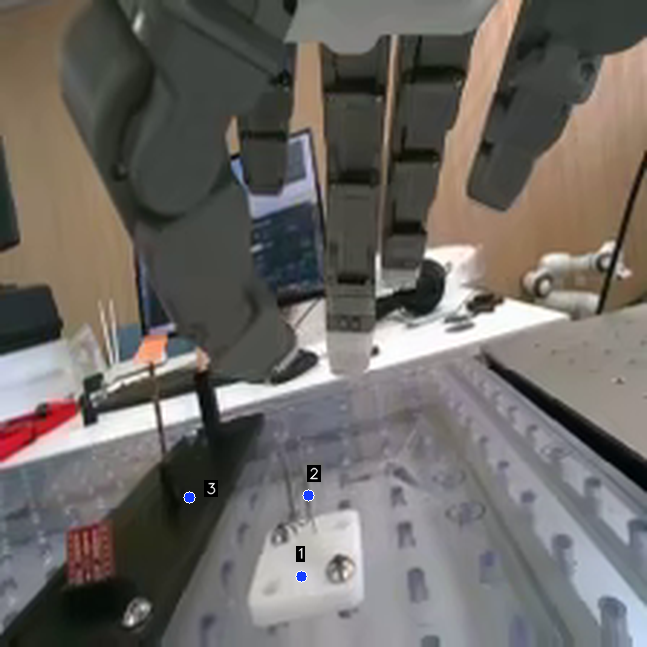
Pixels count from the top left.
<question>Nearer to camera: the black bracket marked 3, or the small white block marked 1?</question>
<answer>Of the small white block marked 1 and the black bracket marked 3, the one nearer the lens is the small white block.</answer>
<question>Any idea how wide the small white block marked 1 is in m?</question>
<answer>The small white block marked 1 is approximately 0.040 metres in width.</answer>
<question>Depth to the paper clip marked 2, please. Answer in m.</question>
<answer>The paper clip marked 2 has a depth from the camera of 0.202 metres.</answer>
